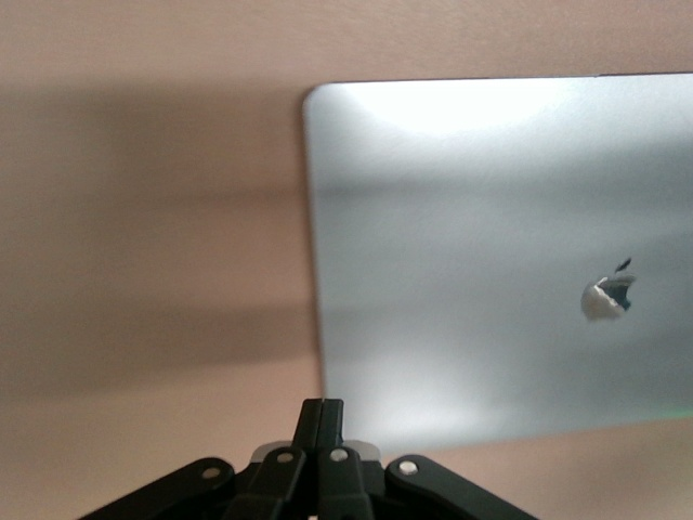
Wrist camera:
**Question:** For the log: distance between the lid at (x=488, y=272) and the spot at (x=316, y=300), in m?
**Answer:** 0.087 m.

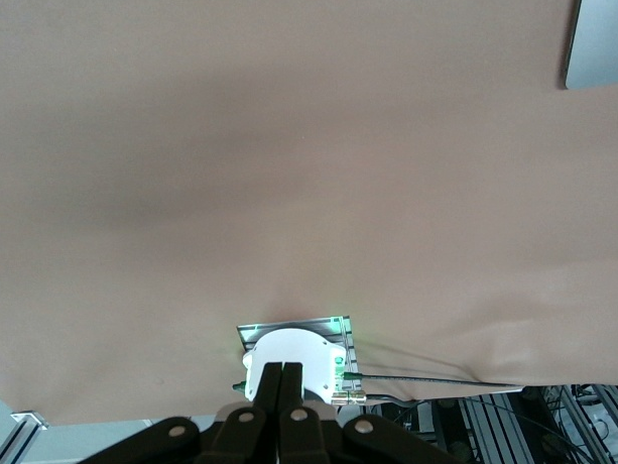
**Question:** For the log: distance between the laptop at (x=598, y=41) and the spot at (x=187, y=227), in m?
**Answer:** 0.533 m.

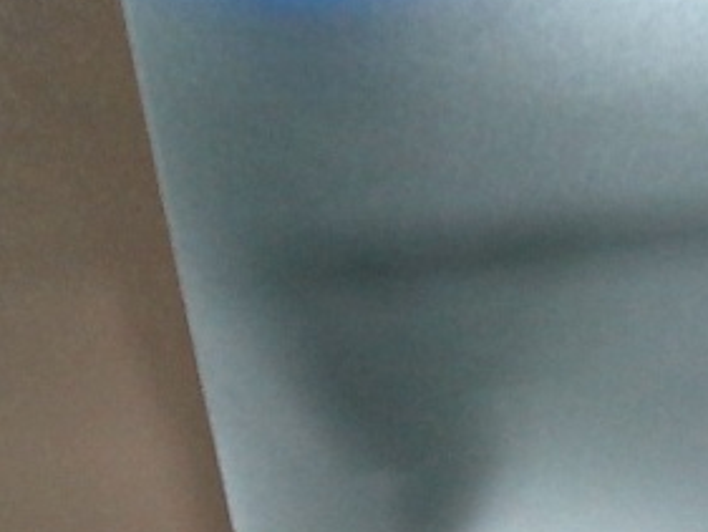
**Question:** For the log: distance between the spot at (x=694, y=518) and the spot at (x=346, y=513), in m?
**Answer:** 0.059 m.

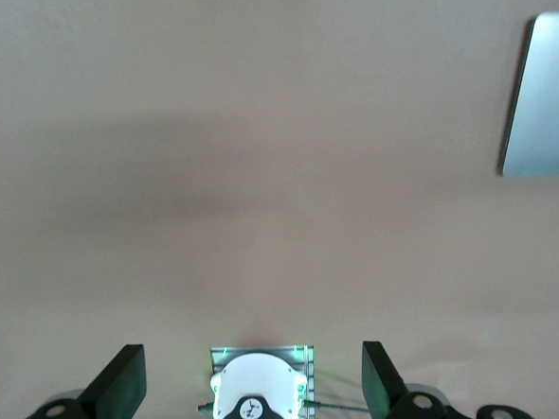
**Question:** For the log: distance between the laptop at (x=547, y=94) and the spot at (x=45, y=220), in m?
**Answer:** 0.758 m.

